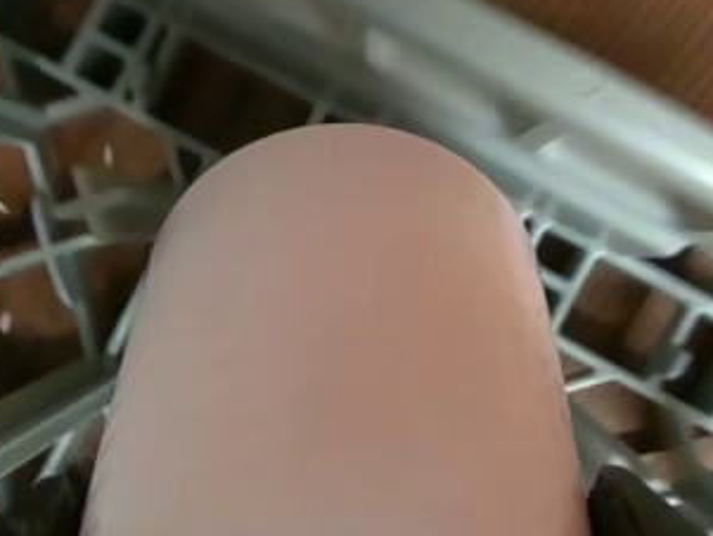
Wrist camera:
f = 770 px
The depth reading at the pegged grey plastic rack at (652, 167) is 12.9 cm.
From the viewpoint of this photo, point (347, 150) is 10.5 cm away.
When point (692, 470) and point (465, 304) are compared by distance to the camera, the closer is point (465, 304).
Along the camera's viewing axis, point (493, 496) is 7.2 cm out.
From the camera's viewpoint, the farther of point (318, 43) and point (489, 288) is point (318, 43).
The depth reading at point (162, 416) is 8.1 cm.
